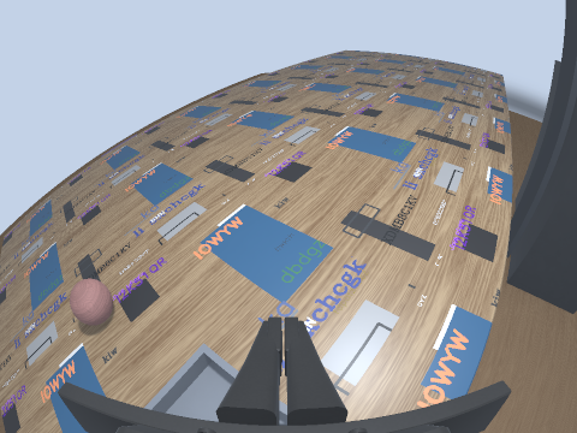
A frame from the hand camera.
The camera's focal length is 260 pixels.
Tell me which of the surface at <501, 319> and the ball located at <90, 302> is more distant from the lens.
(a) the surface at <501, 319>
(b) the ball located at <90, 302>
a

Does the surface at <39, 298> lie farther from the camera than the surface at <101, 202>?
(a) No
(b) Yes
a

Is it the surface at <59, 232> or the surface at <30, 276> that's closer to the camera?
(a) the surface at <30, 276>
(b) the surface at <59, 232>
a

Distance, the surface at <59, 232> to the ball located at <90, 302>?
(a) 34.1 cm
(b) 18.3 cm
a

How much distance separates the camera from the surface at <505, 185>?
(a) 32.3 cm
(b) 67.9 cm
a

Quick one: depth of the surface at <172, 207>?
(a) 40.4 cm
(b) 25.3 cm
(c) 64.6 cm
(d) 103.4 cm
a

